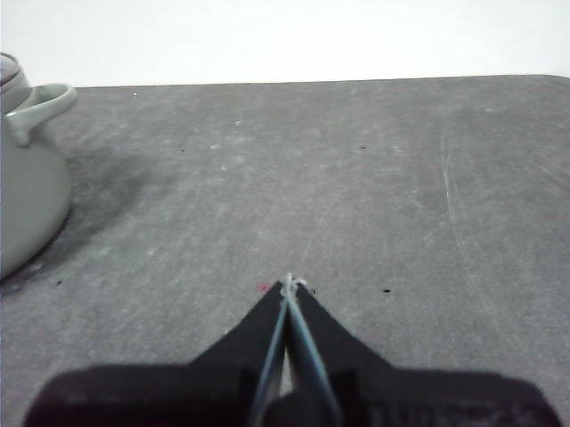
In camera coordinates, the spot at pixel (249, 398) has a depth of 2.6in.
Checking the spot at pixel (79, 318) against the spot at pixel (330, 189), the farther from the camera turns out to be the spot at pixel (330, 189).
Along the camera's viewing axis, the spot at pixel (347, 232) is 13.6in out.
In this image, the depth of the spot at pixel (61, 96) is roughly 11.8in.
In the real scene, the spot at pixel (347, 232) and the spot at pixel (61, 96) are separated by 9.7in, point to point.
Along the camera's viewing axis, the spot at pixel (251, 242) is 13.4in out.
